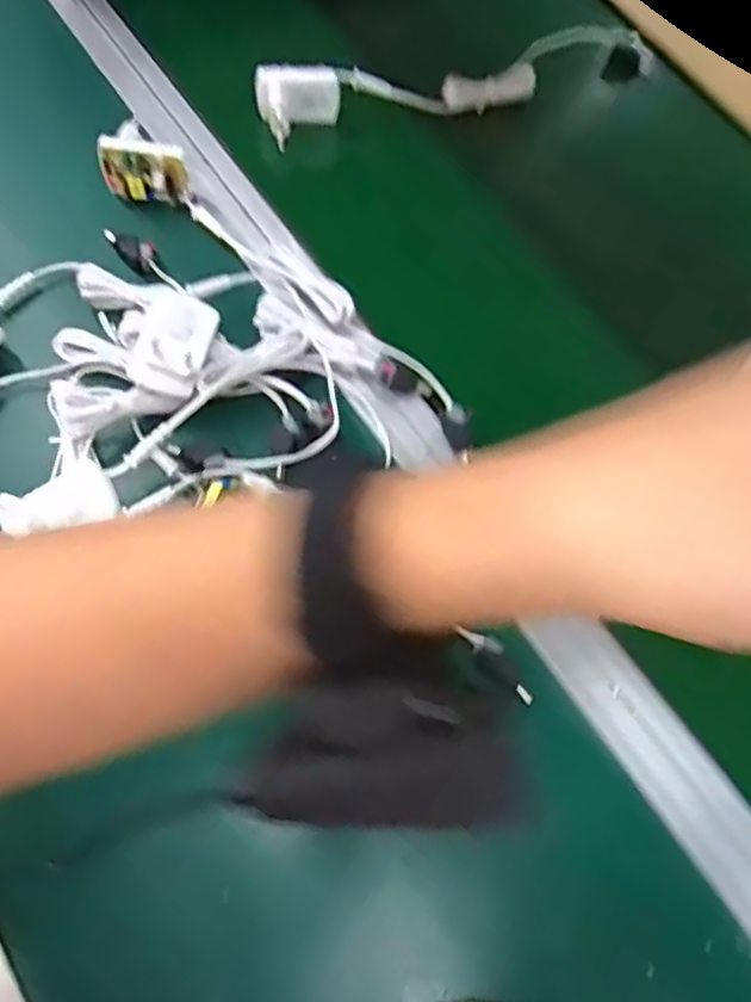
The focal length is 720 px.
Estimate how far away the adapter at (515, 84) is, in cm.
57.3
